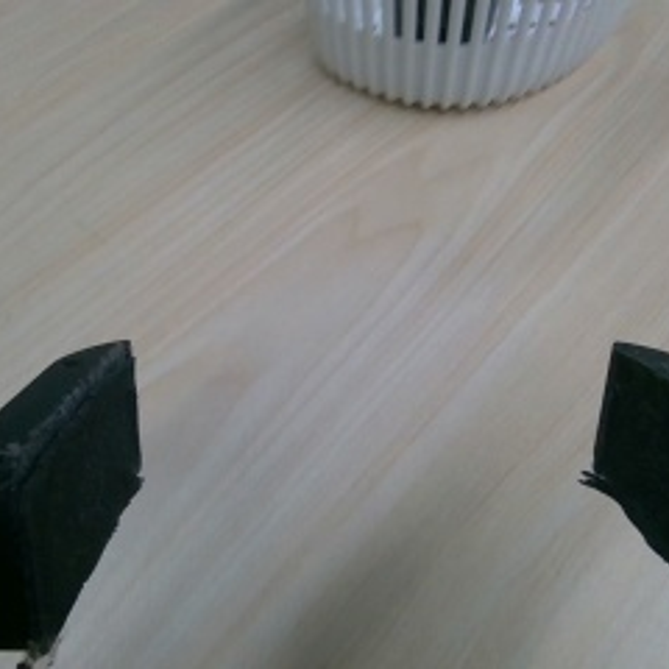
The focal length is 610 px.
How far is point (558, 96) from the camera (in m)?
0.239
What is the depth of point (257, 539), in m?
0.162
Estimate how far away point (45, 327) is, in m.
0.203
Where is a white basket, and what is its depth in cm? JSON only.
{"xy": [489, 48], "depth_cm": 21.1}
